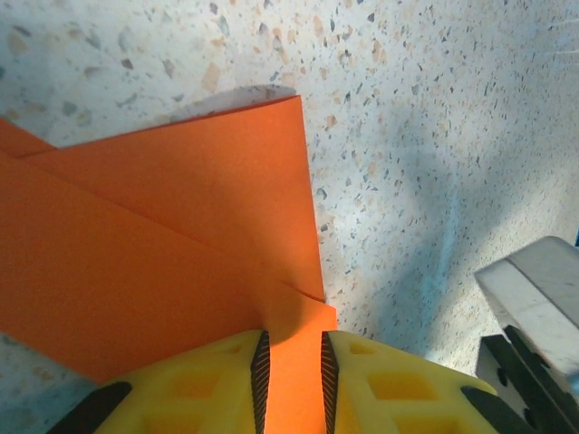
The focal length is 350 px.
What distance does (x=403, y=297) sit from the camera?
0.490 feet

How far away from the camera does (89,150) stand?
56 mm

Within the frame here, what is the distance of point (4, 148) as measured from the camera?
0.163 feet

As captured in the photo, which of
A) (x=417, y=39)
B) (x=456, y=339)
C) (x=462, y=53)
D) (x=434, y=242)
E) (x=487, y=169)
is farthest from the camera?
(x=456, y=339)

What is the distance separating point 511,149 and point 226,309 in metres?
0.194

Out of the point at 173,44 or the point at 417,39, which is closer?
the point at 173,44

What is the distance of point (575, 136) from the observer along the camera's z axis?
1.033 feet

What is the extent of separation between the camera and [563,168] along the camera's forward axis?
310mm

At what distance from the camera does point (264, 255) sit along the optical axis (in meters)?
0.086

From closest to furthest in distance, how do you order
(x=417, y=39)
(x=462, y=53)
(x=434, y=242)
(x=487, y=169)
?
(x=417, y=39)
(x=462, y=53)
(x=434, y=242)
(x=487, y=169)

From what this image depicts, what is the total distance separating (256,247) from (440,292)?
0.128 m

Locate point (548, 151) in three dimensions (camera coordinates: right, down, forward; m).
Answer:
(0.194, -0.049, 0.261)

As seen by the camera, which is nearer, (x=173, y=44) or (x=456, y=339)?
(x=173, y=44)

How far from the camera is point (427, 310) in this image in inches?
6.69

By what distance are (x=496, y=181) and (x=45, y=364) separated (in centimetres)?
21.4

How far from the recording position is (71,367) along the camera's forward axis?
0.062 m

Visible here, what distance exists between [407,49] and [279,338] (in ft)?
0.315

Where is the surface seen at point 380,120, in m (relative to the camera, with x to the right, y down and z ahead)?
(0.028, -0.030, 0.109)

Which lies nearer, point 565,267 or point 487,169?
point 565,267

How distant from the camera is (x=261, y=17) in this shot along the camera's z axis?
0.073 meters

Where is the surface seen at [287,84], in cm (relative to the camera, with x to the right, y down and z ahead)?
(0.0, -3.1, 8.1)

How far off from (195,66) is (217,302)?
50 mm

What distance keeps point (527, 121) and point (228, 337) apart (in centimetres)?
21.9
